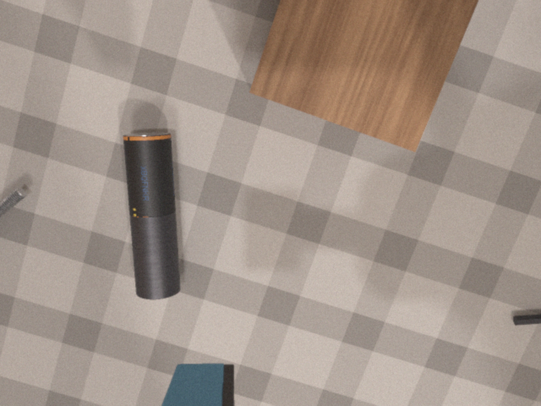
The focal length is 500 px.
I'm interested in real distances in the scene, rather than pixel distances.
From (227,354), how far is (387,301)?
0.07 meters

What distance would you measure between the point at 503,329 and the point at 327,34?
162 millimetres

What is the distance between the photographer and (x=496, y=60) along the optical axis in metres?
0.20

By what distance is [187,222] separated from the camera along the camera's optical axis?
0.21 metres

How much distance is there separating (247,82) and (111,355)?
0.13 m

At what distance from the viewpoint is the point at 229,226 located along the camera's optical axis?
0.21 metres

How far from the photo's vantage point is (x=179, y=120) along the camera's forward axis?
20.2cm

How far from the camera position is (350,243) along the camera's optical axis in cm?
21.4

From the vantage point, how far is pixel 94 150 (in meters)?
0.20

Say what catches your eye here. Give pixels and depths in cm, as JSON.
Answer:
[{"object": "battery", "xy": [152, 214], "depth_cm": 19.1}]

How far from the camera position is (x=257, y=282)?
217 mm

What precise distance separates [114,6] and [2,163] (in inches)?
3.11

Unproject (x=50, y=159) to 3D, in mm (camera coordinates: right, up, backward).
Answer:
(-91, 18, -204)

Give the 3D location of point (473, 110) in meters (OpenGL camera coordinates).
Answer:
(0.082, 0.037, -0.204)

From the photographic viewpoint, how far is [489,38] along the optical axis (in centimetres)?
19.8
